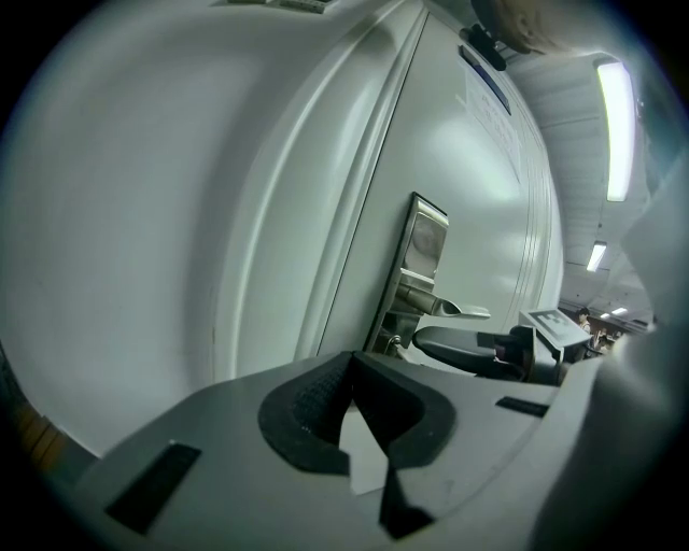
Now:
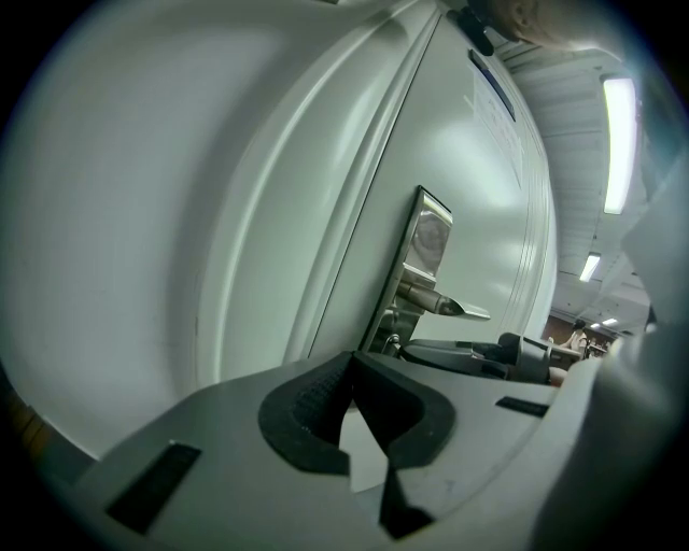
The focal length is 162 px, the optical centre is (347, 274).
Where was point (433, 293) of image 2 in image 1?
[429, 296]
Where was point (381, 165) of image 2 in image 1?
[377, 171]
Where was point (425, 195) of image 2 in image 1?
[420, 201]
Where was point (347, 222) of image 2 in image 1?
[346, 230]
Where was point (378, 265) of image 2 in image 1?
[378, 269]
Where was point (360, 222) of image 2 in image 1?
[358, 229]
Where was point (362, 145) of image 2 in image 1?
[357, 154]
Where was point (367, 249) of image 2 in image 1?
[367, 254]
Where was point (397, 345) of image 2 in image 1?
[399, 346]
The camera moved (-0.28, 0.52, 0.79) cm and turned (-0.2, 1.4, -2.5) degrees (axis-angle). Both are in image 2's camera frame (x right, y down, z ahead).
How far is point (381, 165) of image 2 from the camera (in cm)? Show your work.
Same point in image 1: (377, 171)
Lens distortion: too large to triangulate
Depth by eye ≈ 15.7 cm
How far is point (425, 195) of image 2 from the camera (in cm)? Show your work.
Same point in image 1: (420, 201)
Lens distortion: too large to triangulate
Depth by eye ≈ 17.6 cm
